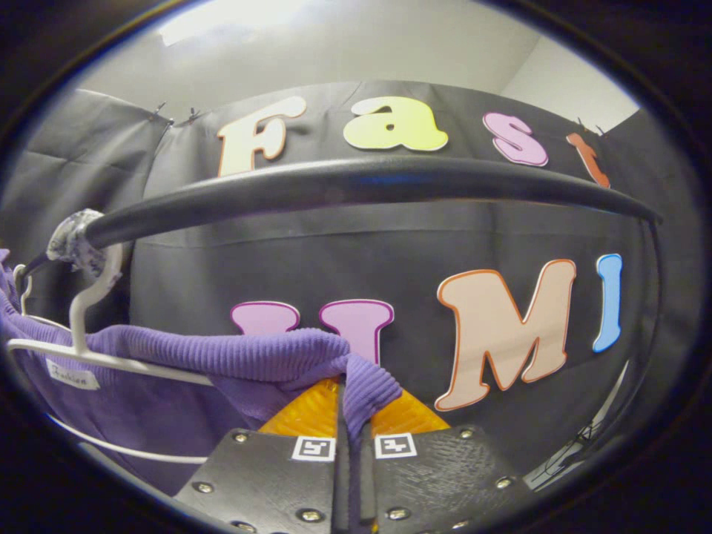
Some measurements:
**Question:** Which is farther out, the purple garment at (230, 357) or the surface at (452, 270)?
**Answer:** The surface at (452, 270) is farther.

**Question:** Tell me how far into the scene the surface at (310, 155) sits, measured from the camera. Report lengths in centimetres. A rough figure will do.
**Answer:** It's roughly 45 cm from the lens.

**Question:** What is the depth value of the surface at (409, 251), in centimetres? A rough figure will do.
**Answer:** Around 39 cm.

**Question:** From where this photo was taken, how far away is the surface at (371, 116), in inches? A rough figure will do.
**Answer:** That's 18 in.

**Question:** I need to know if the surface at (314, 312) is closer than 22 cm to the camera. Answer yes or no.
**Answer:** no

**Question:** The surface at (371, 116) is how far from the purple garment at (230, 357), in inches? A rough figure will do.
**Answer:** 23 in

